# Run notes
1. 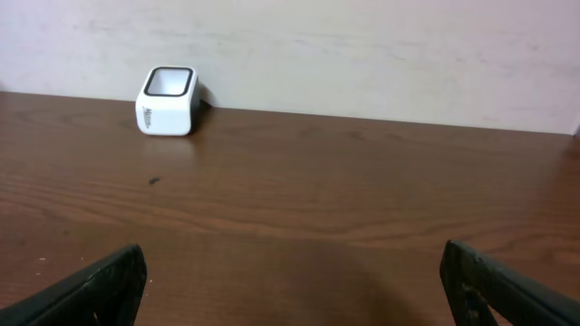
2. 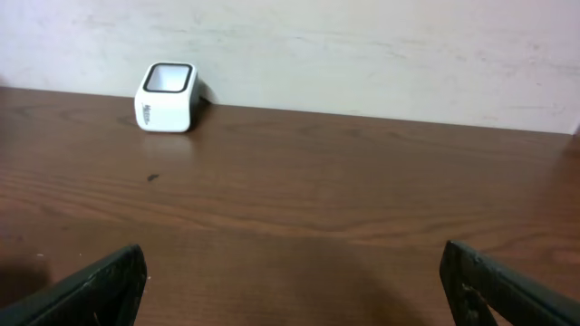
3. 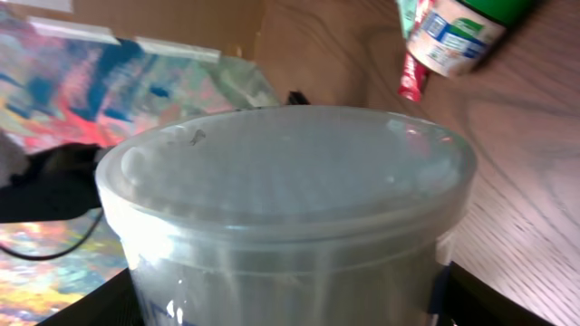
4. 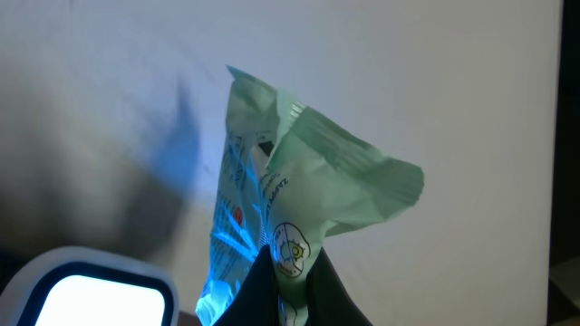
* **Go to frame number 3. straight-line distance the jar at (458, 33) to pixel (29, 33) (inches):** 38.9
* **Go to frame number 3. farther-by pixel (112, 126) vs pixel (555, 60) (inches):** 28.3
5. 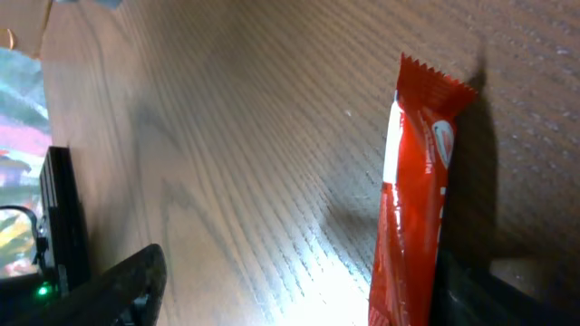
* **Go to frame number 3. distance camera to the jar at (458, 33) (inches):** 10.3
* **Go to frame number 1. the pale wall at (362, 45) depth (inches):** 21.0
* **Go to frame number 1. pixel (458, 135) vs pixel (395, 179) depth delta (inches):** 5.6
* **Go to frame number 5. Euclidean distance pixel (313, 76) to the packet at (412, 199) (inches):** 3.1
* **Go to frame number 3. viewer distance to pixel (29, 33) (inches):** 29.9
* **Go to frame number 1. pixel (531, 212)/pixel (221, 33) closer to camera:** pixel (531, 212)
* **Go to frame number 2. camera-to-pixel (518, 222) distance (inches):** 13.9
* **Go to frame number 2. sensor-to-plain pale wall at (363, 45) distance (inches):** 20.8
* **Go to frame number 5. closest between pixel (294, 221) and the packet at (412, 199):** packet at (412, 199)
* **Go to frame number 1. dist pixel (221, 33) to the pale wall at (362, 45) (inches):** 10.2
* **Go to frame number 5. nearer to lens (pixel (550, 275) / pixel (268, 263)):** pixel (550, 275)
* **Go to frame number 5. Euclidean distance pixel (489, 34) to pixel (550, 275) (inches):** 2.8
